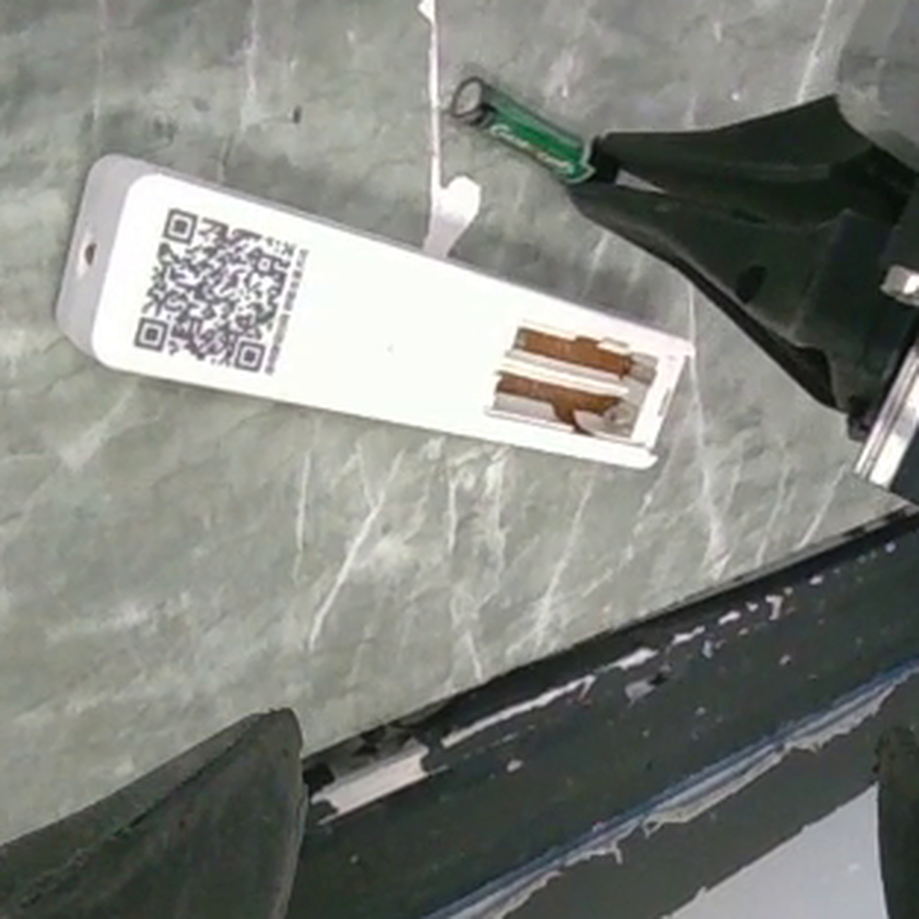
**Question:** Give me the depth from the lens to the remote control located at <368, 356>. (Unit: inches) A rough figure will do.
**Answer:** 10 inches

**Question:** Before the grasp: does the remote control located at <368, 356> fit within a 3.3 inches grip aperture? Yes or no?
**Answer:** Yes

